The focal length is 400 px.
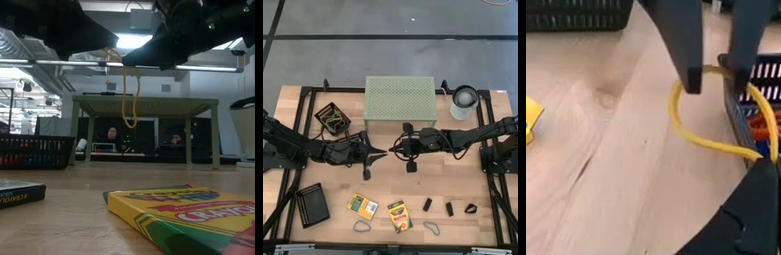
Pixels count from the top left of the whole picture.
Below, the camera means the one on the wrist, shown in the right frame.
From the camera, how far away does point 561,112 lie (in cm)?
35.7

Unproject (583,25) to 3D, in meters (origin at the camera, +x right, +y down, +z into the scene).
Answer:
(-0.069, -0.105, 0.428)

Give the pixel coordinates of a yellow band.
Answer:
(700,136)

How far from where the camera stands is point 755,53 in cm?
9.7

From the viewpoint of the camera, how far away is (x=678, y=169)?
32.1 cm

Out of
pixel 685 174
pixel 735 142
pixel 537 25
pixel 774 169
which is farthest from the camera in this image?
pixel 537 25

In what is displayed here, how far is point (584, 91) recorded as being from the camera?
0.38 meters

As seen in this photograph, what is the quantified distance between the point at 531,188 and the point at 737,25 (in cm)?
24.1

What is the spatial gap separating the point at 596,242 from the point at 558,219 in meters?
0.03

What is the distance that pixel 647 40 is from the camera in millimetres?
436

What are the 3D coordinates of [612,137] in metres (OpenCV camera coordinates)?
(-0.031, 0.008, 0.341)

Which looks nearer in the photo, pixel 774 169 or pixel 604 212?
pixel 774 169

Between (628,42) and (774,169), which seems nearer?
(774,169)

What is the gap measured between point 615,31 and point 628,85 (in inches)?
3.48

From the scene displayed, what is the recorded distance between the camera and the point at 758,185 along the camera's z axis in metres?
0.08

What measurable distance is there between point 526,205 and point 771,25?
1.128 ft

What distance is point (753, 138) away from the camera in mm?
313

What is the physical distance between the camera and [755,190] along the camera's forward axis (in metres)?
0.08
